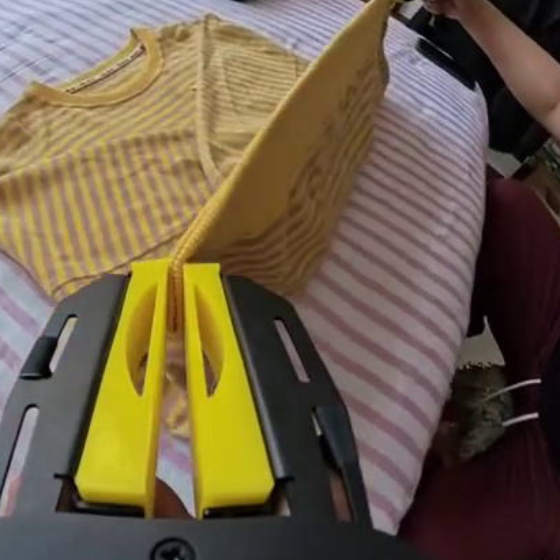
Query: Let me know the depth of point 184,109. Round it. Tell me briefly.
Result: Point 184,109 appears at a camera distance of 24 in.
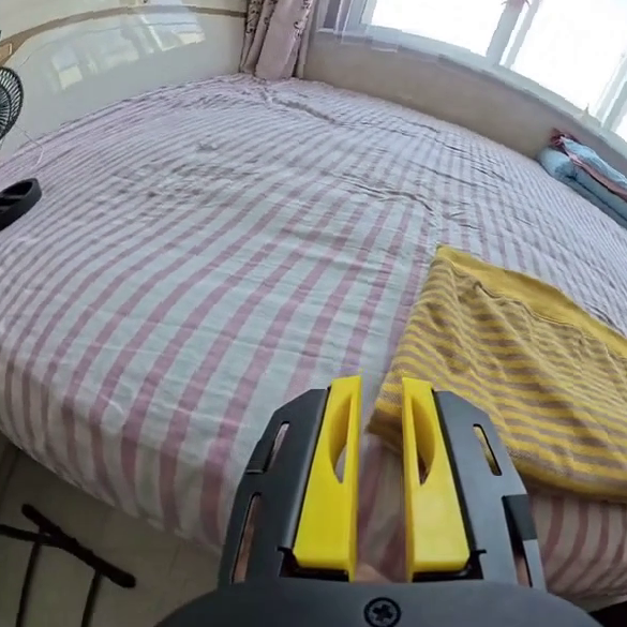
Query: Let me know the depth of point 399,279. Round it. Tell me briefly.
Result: Point 399,279 appears at a camera distance of 17 in.
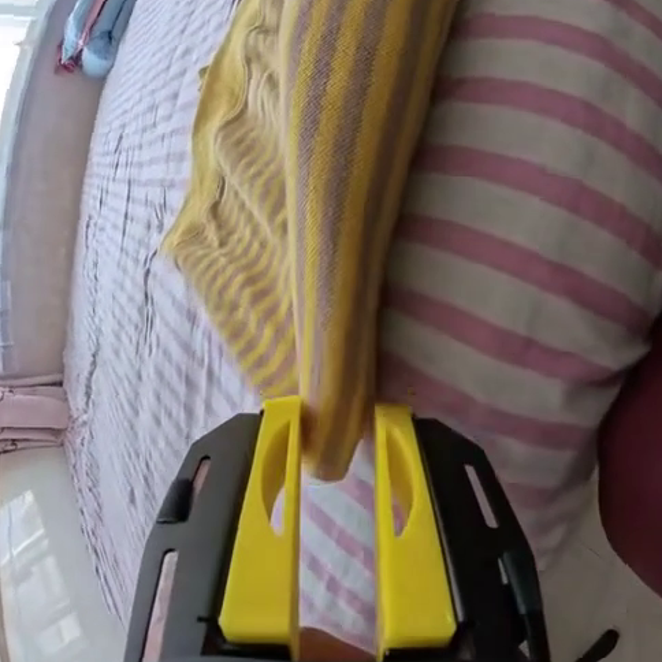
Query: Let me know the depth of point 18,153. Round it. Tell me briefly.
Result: Point 18,153 appears at a camera distance of 66 in.
